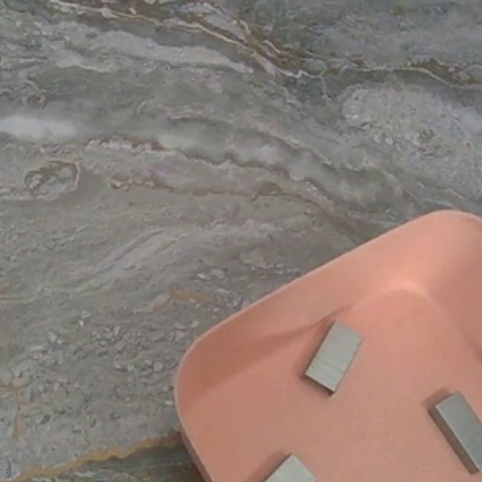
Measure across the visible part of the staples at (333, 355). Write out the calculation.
Actual size ~ 2.5 cm
Edge pixels: (318, 385), (349, 327)
Size in the image = sqrt((349 - 318)**2 + (385 - 327)**2) = 66 px
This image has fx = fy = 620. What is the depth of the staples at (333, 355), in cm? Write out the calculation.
Depth = focal length * actual size / size in the image = 620 * 2.5 / 66 = 23.5 cm
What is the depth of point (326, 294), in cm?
21.5
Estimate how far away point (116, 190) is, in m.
0.24
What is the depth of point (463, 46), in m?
0.32
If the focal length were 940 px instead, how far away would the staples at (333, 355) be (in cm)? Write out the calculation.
Depth = focal length * actual size / size in the image = 940 * 2.5 / 66 = 35.6 cm
